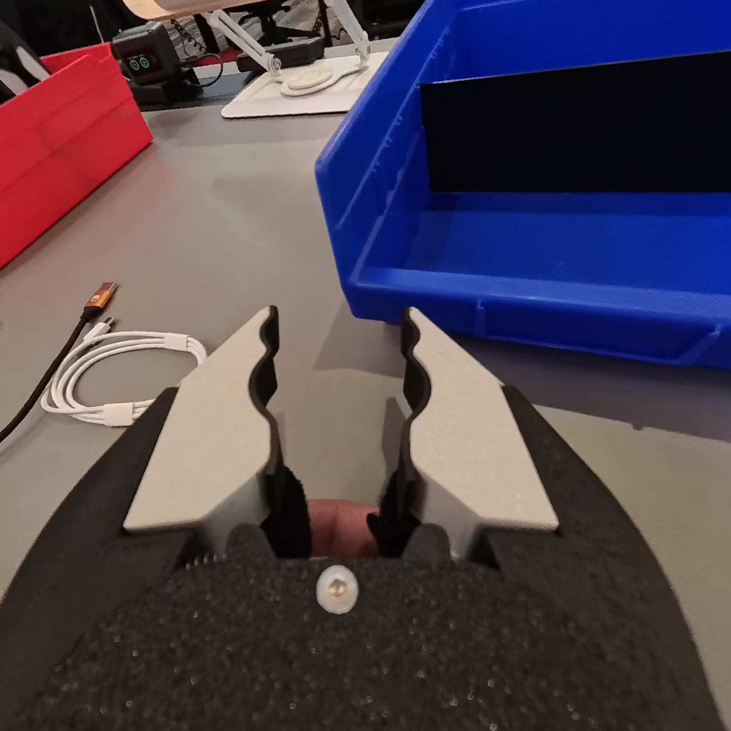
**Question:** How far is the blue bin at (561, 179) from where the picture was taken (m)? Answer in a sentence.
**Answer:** The estimated depth of the blue bin at (561, 179) from the camera is 0.238 metres.

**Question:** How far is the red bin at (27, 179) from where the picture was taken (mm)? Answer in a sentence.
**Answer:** The camera is separated from the red bin at (27, 179) by 332 millimetres.

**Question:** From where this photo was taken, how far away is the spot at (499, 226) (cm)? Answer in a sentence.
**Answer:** The estimated depth of the spot at (499, 226) from the camera is 24.0 centimetres.

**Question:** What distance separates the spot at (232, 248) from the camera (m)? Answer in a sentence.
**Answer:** The spot at (232, 248) appears at a camera distance of 0.287 metres.

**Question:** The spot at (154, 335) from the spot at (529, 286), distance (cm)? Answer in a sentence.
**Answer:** Going straight from the spot at (154, 335) to the spot at (529, 286) covers 23.3 centimetres.

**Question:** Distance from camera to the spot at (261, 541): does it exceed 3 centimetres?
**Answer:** yes

